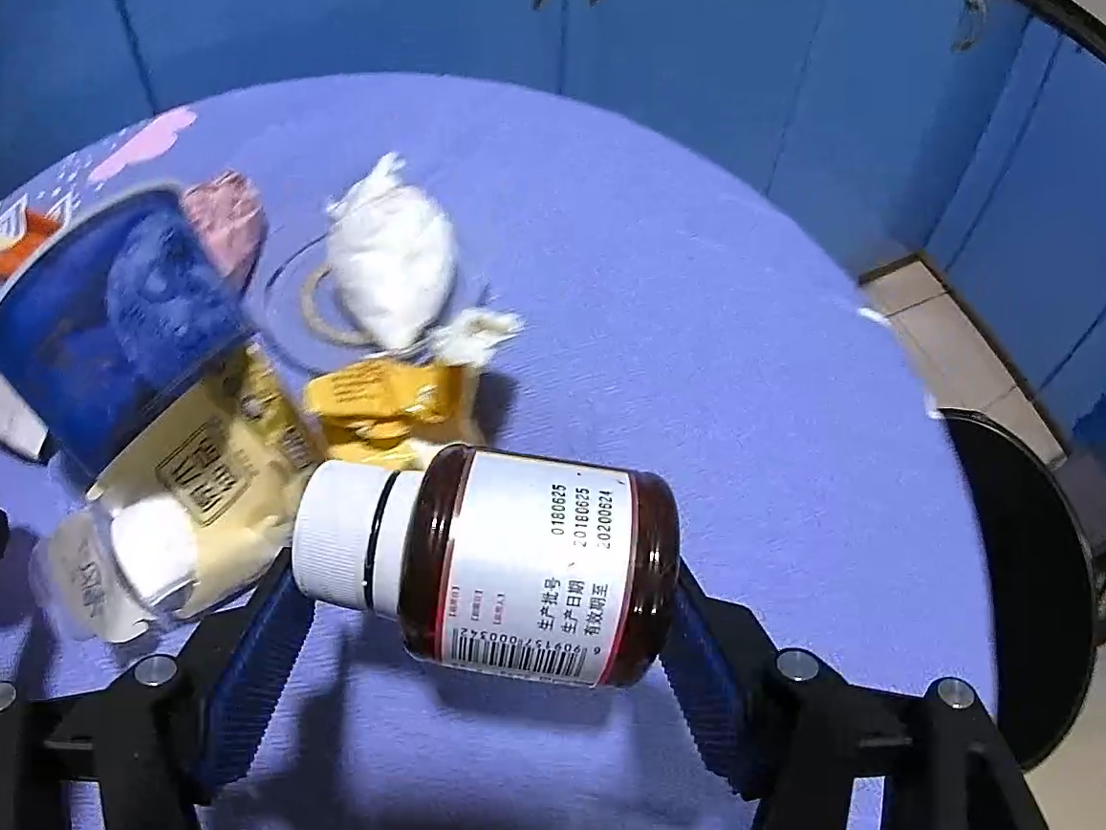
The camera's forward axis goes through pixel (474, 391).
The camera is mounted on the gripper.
> xyz of the white tissue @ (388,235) relative to the camera, in centimeters, axes x right, y down, z forward.
-3.1, -5.9, 20.4
> Taking the camera as the origin, where is the brown bottle? Express it as x, y, z in centimeters along x right, y down, z forward.
0.5, 2.6, 9.1
